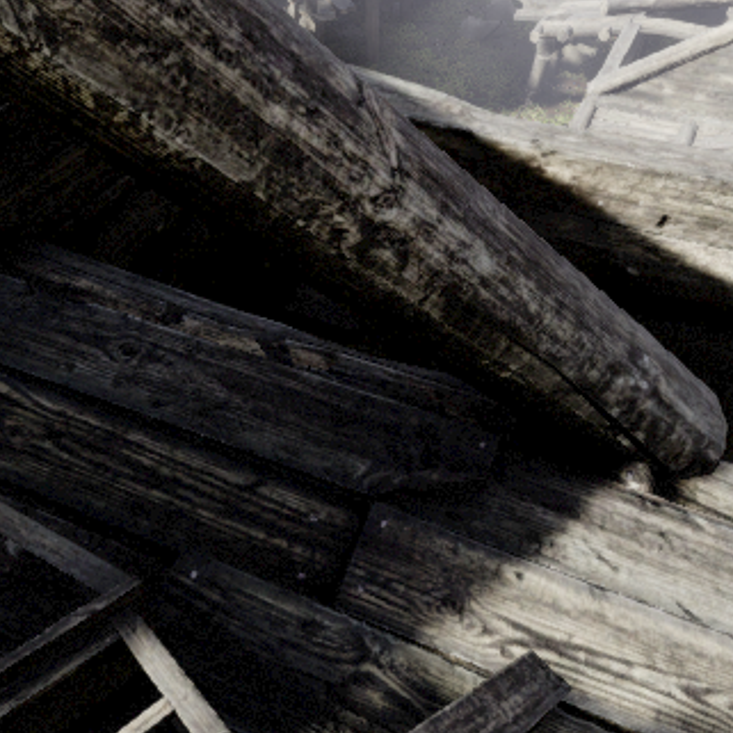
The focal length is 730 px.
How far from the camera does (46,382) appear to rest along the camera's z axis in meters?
2.52

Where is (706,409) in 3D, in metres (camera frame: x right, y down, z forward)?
(1.17, 0.15, 2.57)

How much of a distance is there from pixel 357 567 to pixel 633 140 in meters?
3.51

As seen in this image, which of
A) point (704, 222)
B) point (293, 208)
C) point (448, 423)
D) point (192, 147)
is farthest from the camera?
point (704, 222)

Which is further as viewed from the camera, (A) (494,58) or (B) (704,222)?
(A) (494,58)

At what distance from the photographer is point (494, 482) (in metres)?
2.39

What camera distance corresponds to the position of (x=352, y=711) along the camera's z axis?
71.2 inches

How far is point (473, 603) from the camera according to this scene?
6.77ft

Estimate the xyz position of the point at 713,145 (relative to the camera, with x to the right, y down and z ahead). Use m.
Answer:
(7.36, -4.72, 15.88)

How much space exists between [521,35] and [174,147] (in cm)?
2762

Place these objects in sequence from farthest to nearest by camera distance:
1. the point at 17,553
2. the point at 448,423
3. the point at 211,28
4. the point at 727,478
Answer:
1. the point at 727,478
2. the point at 448,423
3. the point at 17,553
4. the point at 211,28

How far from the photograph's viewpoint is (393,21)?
85.2ft

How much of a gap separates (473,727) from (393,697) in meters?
0.32

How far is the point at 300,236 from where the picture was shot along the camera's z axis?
5.15 ft

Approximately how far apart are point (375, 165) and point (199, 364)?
1.27 metres

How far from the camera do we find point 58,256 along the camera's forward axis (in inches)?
132

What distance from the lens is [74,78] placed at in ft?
4.06

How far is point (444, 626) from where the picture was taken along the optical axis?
2004mm

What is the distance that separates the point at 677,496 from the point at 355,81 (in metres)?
1.84

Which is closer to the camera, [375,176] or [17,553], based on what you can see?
[375,176]

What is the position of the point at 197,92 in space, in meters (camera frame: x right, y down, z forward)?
(-0.31, -0.49, 1.30)

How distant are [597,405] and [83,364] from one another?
174 cm

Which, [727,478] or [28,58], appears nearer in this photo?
[28,58]
